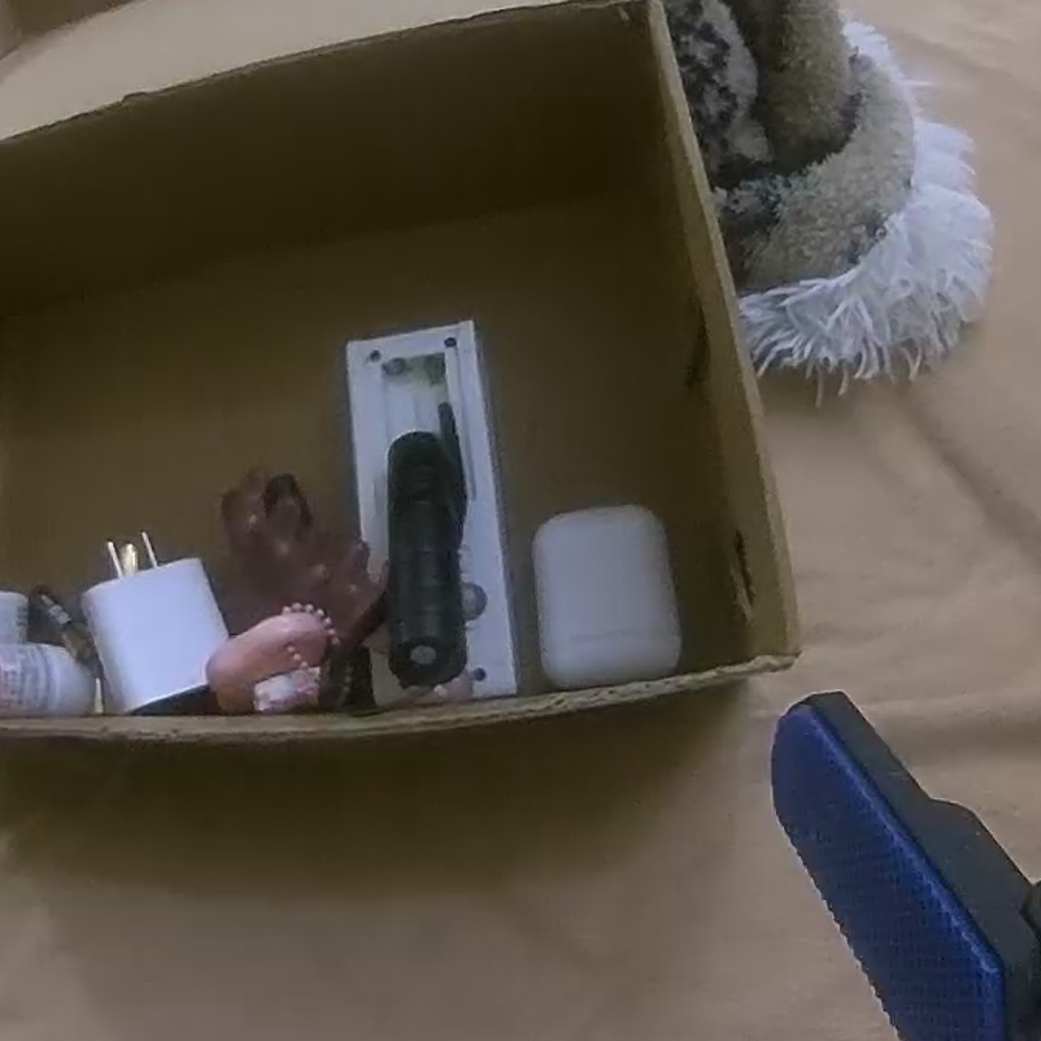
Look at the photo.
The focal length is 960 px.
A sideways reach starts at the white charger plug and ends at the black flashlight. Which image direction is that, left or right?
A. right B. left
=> A. right
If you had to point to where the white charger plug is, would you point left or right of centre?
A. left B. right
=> A. left
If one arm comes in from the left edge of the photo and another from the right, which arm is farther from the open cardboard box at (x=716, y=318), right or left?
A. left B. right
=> A. left
